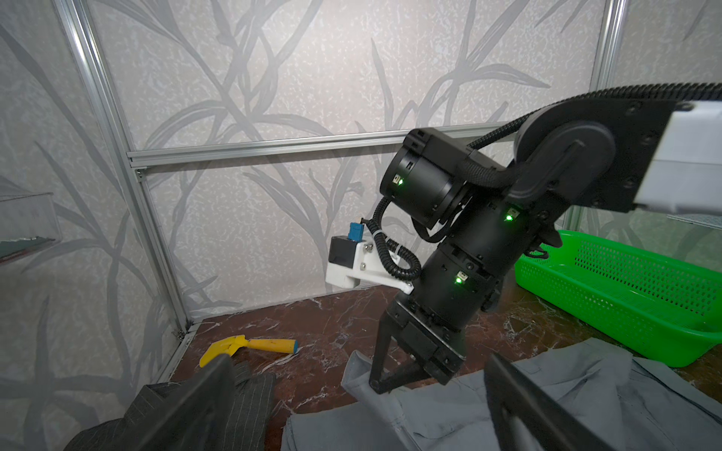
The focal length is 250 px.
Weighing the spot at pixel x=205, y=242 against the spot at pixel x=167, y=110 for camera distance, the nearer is the spot at pixel x=167, y=110.
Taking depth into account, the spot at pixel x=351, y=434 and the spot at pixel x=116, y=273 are fifty-three centimetres apart.
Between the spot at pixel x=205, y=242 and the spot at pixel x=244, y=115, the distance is thirty-one centimetres.
